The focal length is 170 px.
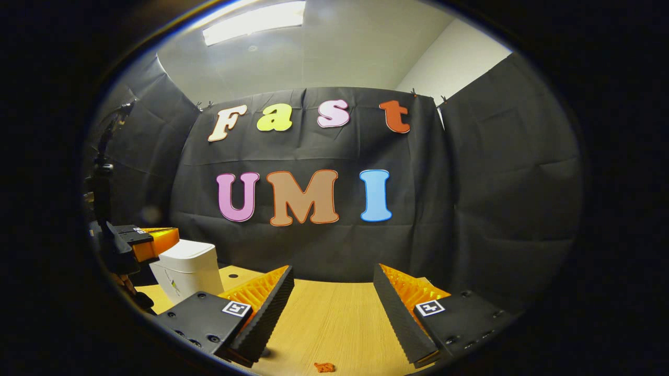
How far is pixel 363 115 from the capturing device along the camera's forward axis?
93.8 cm

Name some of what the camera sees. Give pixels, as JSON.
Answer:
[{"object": "bin", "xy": [185, 269]}, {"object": "tiny orange scrap", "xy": [324, 367]}]

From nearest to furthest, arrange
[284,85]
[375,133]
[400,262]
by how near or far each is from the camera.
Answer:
[400,262]
[375,133]
[284,85]

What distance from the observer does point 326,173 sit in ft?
2.841

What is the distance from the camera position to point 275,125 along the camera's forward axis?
3.104 feet

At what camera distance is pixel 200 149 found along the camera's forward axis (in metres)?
0.846

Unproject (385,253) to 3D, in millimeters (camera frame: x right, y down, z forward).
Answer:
(284, 278, 801)

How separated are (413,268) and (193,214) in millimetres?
1295

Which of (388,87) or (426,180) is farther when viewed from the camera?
(388,87)

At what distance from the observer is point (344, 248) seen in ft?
2.699

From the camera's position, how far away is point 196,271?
28.1 cm

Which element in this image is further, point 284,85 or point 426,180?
point 284,85

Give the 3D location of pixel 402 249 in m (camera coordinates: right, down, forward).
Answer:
(0.374, 0.258, 0.795)

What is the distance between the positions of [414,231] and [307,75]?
84.72 inches

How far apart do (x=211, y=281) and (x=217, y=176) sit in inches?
29.50

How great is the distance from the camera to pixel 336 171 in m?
0.870

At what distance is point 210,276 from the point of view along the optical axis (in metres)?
0.345

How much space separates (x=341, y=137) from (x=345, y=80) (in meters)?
1.491
